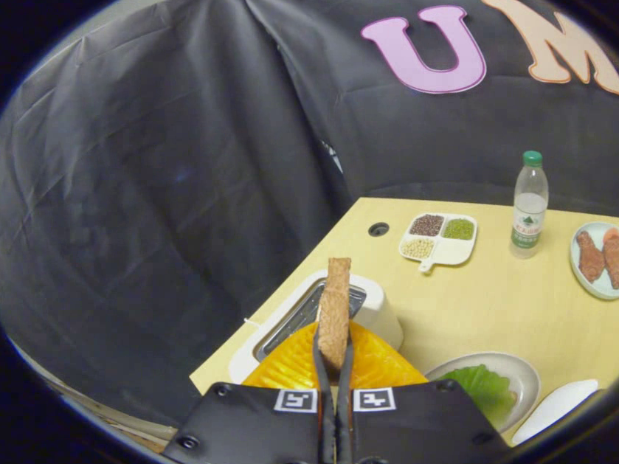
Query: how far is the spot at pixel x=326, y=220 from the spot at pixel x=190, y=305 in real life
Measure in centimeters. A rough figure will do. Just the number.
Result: 59
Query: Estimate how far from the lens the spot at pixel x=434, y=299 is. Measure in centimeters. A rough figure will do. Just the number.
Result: 37
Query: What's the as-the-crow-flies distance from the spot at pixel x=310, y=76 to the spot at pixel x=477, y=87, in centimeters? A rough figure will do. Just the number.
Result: 48
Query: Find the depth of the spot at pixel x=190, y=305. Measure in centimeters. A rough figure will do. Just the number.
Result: 69
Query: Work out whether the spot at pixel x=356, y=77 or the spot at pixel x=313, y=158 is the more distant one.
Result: spot at pixel x=313, y=158
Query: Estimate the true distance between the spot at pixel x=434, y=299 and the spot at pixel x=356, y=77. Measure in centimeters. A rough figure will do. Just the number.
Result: 65
